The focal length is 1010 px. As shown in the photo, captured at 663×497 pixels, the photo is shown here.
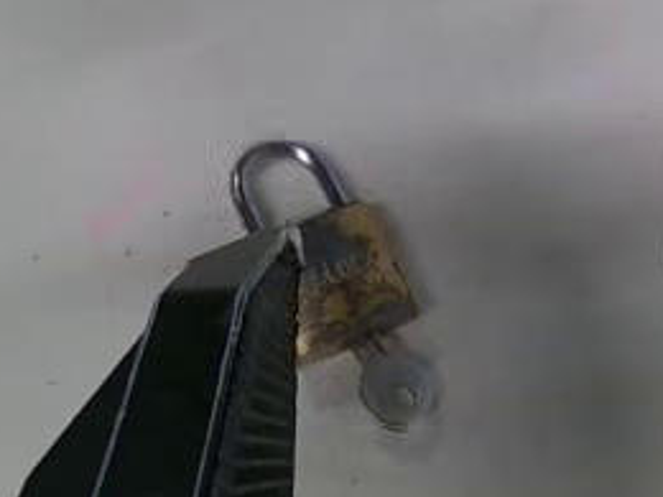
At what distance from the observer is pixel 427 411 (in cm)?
16.2

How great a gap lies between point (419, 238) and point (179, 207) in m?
0.04

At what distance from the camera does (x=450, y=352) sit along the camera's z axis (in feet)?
0.56

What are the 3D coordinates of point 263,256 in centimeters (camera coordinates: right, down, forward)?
(-0.6, 0.1, 8.8)

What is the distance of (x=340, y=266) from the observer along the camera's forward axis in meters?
0.17

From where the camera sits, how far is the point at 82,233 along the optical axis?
17.8 cm

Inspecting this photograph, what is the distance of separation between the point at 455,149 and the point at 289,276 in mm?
107

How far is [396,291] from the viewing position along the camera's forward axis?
16.7 centimetres

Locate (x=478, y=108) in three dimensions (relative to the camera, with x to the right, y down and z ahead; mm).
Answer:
(30, -28, 201)

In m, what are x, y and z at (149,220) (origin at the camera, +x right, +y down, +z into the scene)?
(-0.032, -0.005, 0.180)

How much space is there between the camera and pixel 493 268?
0.595 feet

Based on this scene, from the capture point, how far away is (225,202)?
0.601ft

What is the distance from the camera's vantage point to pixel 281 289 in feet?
0.29

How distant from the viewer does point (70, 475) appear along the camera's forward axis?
66mm
